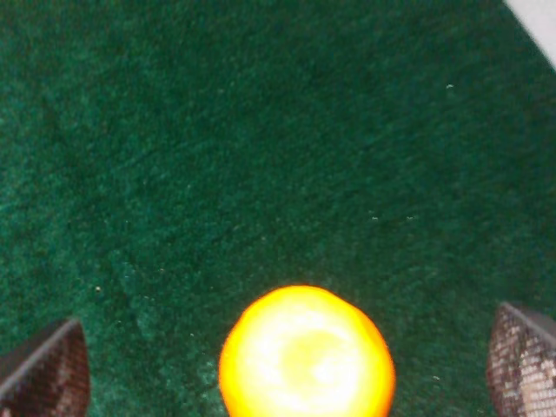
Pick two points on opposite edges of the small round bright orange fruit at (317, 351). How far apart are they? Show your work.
True size ≈ 7.1 cm
Edge pixels: (221, 351), (387, 351)
Size in pixels = 387 - 221 = 166 px
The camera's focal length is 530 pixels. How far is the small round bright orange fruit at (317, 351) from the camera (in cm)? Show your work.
Depth = focal length * true size / size in pixels = 530 * 7.1 / 166 = 22.7 cm
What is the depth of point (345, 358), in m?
0.22
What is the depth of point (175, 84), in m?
0.31
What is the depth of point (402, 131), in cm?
30.3
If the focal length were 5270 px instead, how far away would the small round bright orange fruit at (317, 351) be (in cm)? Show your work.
Depth = focal length * true size / size in pixels = 5270 * 7.1 / 166 = 225.4 cm
